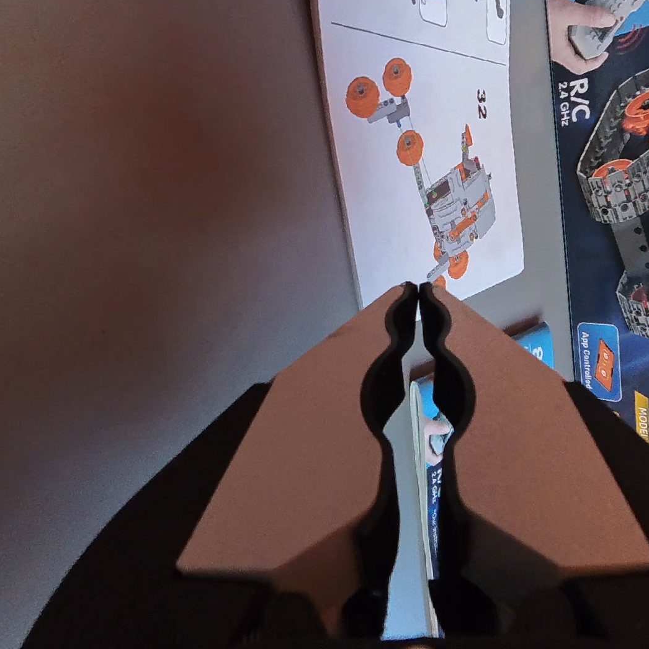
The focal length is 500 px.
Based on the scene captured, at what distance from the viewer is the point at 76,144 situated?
120mm

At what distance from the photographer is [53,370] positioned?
11.9 cm

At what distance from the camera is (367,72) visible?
17.1 centimetres

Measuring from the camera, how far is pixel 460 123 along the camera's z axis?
0.682ft

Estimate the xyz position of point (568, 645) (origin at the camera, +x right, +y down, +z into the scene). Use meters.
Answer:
(0.026, 0.034, 0.048)

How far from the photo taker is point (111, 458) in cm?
12.7

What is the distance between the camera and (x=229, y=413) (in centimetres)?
9.4

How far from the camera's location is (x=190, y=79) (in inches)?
5.31

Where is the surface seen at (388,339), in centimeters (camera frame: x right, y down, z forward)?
(1.6, 0.3, 10.8)

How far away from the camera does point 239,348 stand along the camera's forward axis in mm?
147

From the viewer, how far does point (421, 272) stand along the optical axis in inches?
7.72
